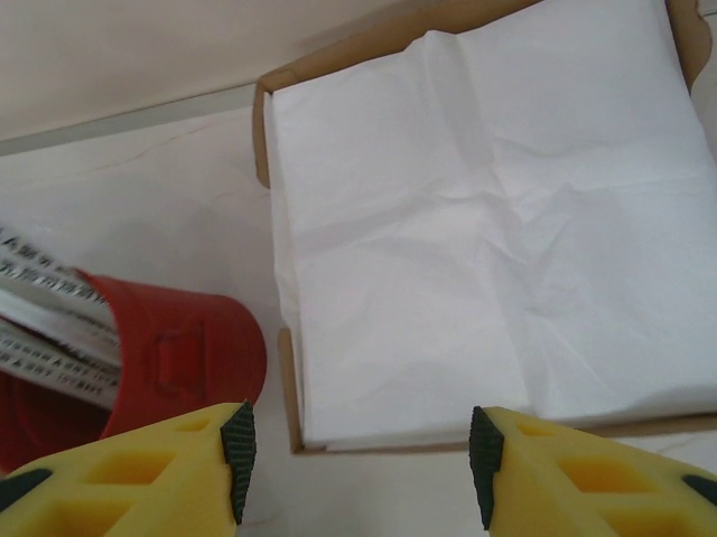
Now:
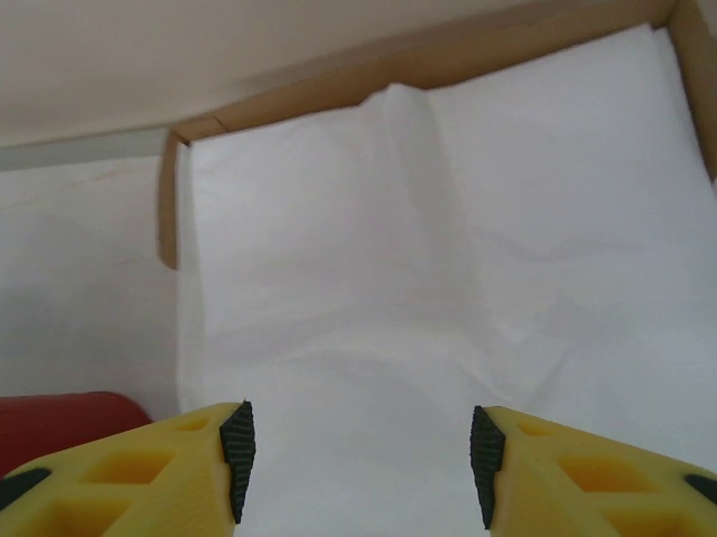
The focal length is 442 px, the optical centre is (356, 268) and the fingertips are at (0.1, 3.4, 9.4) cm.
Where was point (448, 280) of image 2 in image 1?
[475, 178]
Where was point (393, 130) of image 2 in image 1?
[430, 68]
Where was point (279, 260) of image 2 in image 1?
[346, 175]
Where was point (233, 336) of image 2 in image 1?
[314, 233]
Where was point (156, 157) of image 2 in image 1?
[244, 107]
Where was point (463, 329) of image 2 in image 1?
[487, 213]
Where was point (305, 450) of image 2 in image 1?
[371, 309]
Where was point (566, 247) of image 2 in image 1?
[568, 148]
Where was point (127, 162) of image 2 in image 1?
[215, 116]
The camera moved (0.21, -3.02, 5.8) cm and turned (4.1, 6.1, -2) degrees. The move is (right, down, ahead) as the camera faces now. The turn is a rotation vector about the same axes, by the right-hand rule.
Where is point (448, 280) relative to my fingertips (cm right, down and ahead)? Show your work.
In image 1: (475, 178)
Lens distortion: small
Without the rotation = (475, 178) rotated by (-4.1, -6.1, 2) degrees = (427, 215)
Disparity in y = 215 - 280 = -65 px
Pixels from centre = 215 - 268 = -53 px
Depth = (focal length · move down - pixels from centre · move ahead) / disparity = (442 · (-3.02) - (-53) · 5.8) / (-65) = (-1334.84 - (-307.4)) / (-65) = -1027.44 / (-65) = 15.8 cm
Right of the camera = (x - centre x) · depth / focal length = (448 - 356) · 15.8 / 442 = 3.3 cm
Down from the camera = (y - centre y) · depth / focal length = (280 - 268) · 15.8 / 442 = 0.4 cm
Offset = (right, down, depth) - fingertips = (3.3, 0.4, 15.8) - (0.1, 3.4, 9.4) = (3.2, -3.0, 6.4) cm
Would the fingertips close on that exact spot? no
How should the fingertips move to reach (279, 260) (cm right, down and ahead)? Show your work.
In image 1: (346, 175)
Lens distortion: small
Without the rotation = (346, 175) rotated by (-4.1, -6.1, 2) degrees = (302, 206)
Disparity in y = 206 - 260 = -54 px
Pixels from centre = 206 - 268 = -62 px
Depth = (focal length · move down - pixels from centre · move ahead) / disparity = (442 · (-3.02) - (-62) · 5.8) / (-54) = (-1334.84 - (-359.6)) / (-54) = -975.24 / (-54) = 18.1 cm
Right of the camera = (x - centre x) · depth / focal length = (279 - 356) · 18.1 / 442 = -3.2 cm
Down from the camera = (y - centre y) · depth / focal length = (260 - 268) · 18.1 / 442 = -0.3 cm
Offset = (right, down, depth) - fingertips = (-3.2, -0.3, 18.1) - (0.1, 3.4, 9.4) = (-3.3, -3.7, 8.7) cm
Would the fingertips close on that exact spot? no
